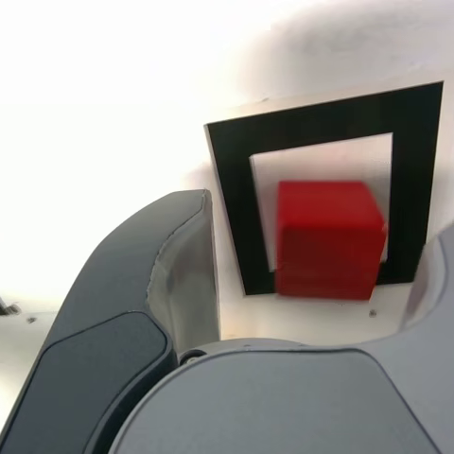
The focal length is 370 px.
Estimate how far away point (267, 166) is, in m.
0.174
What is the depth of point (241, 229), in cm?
19.5
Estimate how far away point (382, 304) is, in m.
0.211
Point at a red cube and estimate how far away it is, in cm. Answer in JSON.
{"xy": [330, 222], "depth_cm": 14.5}
